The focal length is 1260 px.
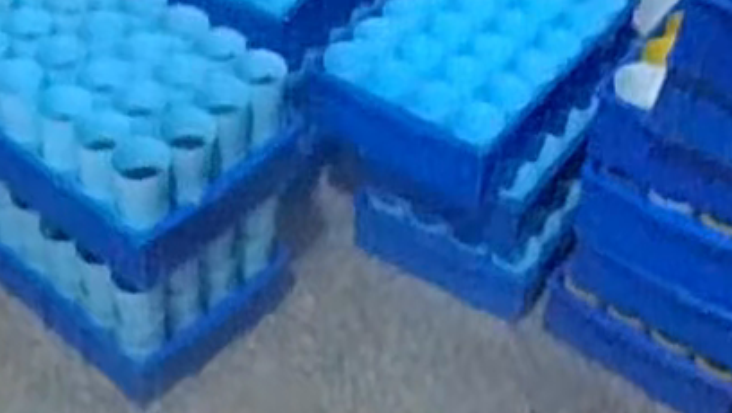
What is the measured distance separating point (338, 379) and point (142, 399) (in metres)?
0.258

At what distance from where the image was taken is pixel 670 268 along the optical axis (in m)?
1.560

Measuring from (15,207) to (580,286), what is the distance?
0.752m

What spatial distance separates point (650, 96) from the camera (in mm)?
1459

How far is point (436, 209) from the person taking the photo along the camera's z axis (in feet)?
5.561

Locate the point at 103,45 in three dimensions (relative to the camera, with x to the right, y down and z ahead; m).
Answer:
(-0.327, -0.200, 1.554)

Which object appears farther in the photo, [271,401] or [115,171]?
[271,401]

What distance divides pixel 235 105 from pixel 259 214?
193 millimetres

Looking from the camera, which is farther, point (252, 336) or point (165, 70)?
point (252, 336)

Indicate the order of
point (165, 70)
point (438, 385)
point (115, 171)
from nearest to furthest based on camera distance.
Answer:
point (115, 171), point (165, 70), point (438, 385)

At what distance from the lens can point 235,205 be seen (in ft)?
5.036

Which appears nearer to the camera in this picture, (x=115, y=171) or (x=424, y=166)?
(x=115, y=171)

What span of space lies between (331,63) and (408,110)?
0.137 meters

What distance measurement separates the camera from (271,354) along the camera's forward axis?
5.487 feet

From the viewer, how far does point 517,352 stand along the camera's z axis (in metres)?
1.709

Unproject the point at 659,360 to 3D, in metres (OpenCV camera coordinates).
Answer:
(0.371, 0.195, 1.634)

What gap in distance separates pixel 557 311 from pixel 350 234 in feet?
1.058

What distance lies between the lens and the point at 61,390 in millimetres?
1627

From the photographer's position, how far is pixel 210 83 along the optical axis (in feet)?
4.867

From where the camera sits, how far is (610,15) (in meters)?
1.784

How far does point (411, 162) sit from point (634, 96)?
1.066ft

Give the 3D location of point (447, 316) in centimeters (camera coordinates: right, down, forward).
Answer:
(11.3, 15.4, 177.2)

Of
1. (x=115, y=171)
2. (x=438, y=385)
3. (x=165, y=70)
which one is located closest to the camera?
(x=115, y=171)
